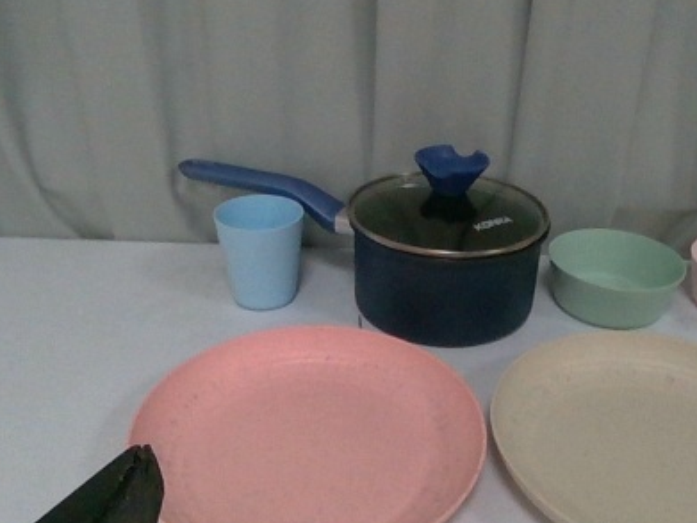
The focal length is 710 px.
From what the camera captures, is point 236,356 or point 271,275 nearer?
point 236,356

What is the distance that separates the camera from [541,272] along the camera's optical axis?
0.690 m

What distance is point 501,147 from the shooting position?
2.147 feet

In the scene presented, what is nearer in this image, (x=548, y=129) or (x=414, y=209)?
(x=414, y=209)

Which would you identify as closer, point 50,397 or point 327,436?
point 327,436

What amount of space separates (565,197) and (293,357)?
0.312 metres

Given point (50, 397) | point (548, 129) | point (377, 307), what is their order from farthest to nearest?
point (548, 129) → point (377, 307) → point (50, 397)

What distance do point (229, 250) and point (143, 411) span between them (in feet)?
0.576

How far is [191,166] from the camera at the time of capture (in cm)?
66.5

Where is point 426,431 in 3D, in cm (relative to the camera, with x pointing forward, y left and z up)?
(47.9, -5.4, -11.6)

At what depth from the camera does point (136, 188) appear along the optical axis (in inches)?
27.08

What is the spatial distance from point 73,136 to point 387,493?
1.470ft

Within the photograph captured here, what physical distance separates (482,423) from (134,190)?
0.411 metres

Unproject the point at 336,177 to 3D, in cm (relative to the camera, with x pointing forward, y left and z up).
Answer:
(67.8, 1.1, 7.8)

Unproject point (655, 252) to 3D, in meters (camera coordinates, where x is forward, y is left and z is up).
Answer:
(0.644, -0.281, 0.008)

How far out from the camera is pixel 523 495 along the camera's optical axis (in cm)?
42.9

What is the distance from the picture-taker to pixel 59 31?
616mm

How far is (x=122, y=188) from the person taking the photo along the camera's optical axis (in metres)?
0.689

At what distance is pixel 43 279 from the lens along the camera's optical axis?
2.220 ft

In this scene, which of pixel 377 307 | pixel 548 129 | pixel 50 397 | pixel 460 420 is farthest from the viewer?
pixel 548 129

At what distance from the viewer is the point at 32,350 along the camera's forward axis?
0.577 m

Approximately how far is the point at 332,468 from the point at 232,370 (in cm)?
11.8

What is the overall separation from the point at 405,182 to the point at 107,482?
0.568 m
